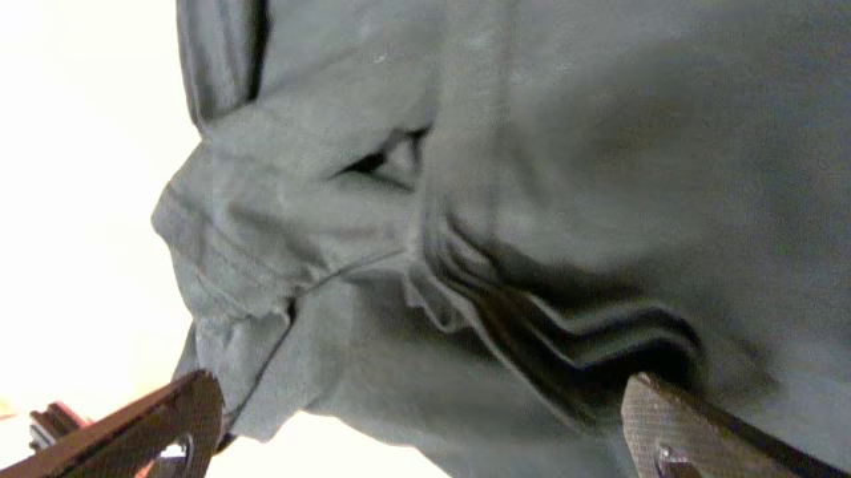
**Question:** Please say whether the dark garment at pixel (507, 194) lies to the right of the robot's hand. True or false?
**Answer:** True

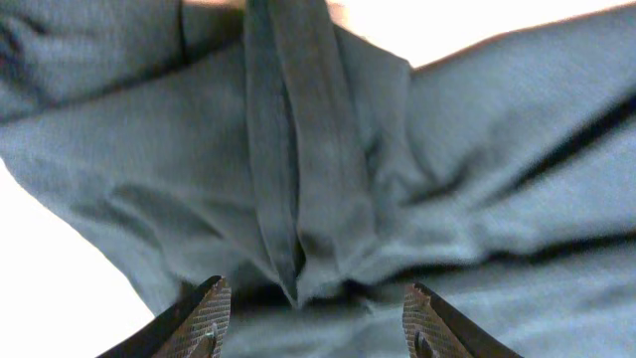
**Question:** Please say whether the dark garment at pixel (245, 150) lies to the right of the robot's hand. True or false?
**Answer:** False

